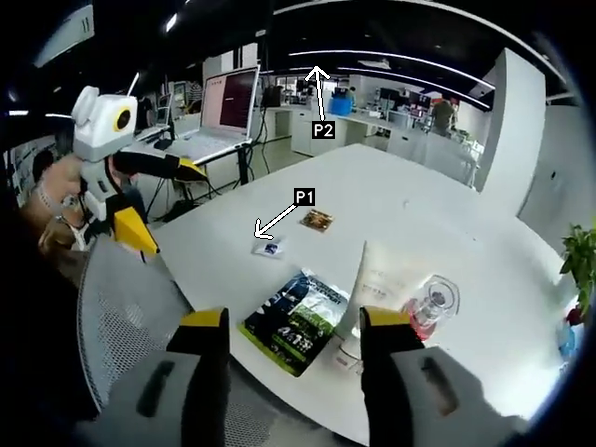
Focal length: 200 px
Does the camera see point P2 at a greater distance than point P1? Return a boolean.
true
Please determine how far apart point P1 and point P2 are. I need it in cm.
584.1 centimeters
